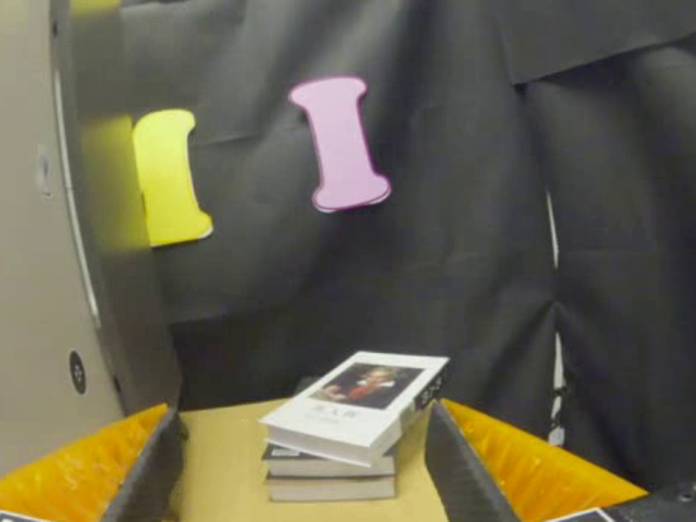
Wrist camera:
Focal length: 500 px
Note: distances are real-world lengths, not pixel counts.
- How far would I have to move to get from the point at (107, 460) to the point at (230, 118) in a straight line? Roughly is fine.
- 92 centimeters
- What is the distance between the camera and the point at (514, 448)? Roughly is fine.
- 12 centimeters
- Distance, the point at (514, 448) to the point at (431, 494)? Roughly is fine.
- 52 centimeters
